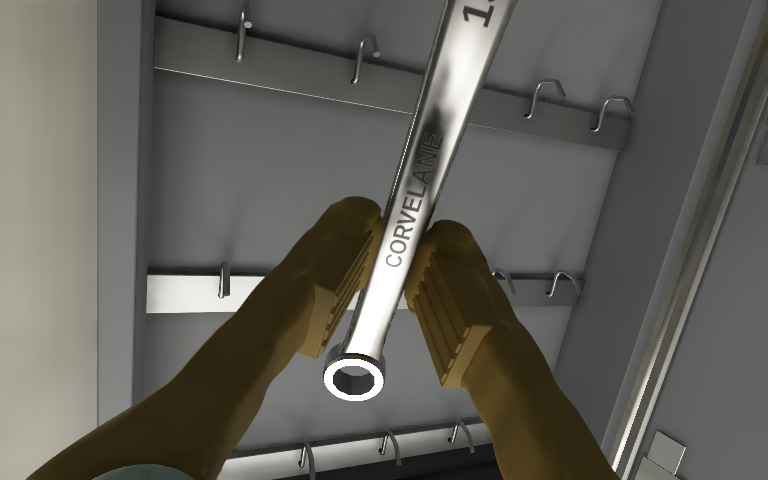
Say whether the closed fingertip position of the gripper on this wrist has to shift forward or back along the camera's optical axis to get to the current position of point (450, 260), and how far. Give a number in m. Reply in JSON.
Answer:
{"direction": "back", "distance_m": 0.018}

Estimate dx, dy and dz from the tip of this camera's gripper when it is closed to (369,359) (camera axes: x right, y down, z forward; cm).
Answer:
(-0.8, 3.7, 1.5)

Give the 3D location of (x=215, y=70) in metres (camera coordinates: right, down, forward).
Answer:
(-0.072, -0.072, 0.193)

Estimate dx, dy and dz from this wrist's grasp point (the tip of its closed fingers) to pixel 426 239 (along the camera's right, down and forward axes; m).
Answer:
(0.009, -0.003, -0.010)

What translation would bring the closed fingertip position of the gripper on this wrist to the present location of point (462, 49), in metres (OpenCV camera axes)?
(0.015, -0.047, -0.032)

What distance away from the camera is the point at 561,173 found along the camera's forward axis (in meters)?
0.29

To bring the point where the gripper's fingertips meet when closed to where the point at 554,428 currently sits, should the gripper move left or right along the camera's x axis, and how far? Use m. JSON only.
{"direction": "right", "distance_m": 0.027}

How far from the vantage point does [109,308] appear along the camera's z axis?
16.0 cm

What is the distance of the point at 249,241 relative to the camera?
0.741 feet

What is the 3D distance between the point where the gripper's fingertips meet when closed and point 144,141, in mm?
103

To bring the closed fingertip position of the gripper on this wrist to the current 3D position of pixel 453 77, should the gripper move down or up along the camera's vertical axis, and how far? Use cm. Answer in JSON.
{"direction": "up", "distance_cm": 4.1}

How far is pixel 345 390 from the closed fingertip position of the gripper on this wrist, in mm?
58

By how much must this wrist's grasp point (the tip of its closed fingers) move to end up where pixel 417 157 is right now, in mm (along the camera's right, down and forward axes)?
(6, -24, -19)

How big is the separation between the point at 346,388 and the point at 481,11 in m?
0.12

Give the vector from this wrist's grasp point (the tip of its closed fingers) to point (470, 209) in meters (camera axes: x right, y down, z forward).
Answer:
(0.049, -0.021, 0.135)

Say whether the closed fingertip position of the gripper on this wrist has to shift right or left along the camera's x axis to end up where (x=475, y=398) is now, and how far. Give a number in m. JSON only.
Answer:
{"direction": "right", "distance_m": 0.017}

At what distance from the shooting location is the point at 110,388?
16.8 cm

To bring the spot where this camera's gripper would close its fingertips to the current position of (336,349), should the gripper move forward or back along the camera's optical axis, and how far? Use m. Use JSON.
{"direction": "forward", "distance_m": 0.020}
